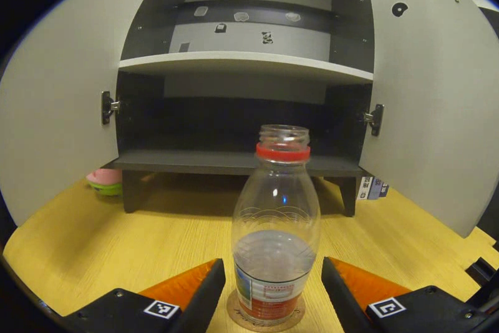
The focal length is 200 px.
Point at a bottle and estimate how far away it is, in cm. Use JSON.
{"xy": [277, 212], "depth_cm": 10.4}
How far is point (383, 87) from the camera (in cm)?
27.4
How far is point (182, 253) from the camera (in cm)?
25.9
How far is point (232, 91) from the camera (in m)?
0.483
